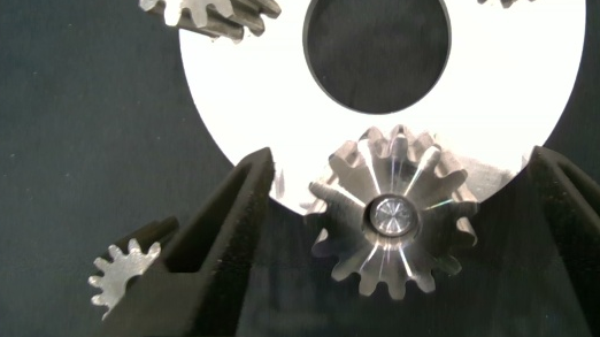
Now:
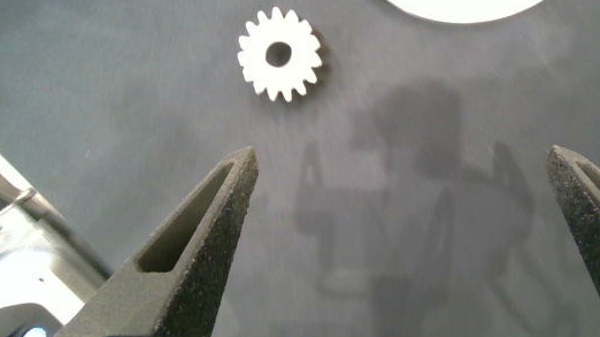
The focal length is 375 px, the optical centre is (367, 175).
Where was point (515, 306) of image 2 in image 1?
out of view
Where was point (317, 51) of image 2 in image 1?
hidden
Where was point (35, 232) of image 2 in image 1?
out of view
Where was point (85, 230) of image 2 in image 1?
out of view
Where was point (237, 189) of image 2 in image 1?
on the gripper
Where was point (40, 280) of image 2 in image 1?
out of view
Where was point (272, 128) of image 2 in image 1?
out of view
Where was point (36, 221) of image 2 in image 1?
out of view
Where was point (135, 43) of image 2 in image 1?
out of view
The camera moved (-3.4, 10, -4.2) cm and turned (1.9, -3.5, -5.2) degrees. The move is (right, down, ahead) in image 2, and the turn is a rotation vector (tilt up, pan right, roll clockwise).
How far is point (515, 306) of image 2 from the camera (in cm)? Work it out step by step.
Match in image 1: out of view, so can't triangulate
Depth by eye ≈ 21.2 cm
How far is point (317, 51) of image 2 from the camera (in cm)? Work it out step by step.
Match in image 1: hidden, so can't triangulate
Depth by eye ≈ 20.3 cm
